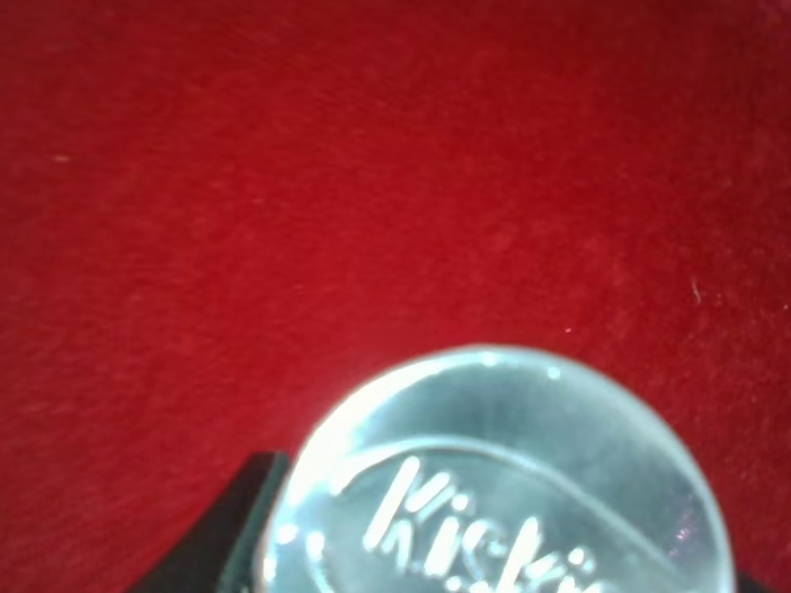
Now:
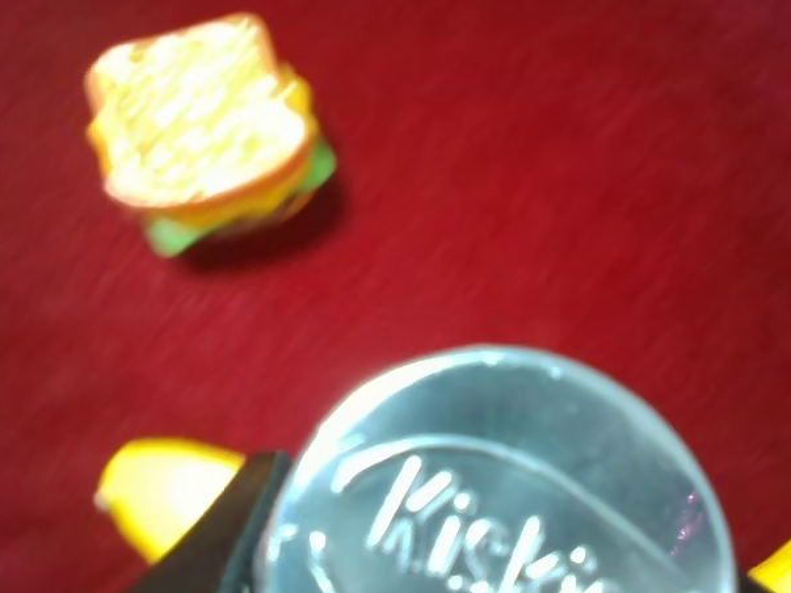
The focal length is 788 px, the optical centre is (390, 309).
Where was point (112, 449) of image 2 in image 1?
out of view
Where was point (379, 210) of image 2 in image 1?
out of view
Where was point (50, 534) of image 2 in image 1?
out of view
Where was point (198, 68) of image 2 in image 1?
out of view
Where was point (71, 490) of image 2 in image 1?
out of view
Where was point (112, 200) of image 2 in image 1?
out of view
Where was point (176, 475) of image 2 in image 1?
out of view
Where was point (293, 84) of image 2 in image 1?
out of view
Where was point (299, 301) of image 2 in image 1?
out of view
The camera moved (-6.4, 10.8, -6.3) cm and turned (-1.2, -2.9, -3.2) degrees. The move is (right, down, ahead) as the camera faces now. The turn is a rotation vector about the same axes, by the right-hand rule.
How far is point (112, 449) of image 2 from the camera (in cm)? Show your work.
Match in image 1: out of view, so can't triangulate
Depth by eye ≈ 20.8 cm
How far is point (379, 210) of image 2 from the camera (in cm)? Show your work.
Match in image 1: out of view, so can't triangulate
Depth by eye ≈ 22.5 cm
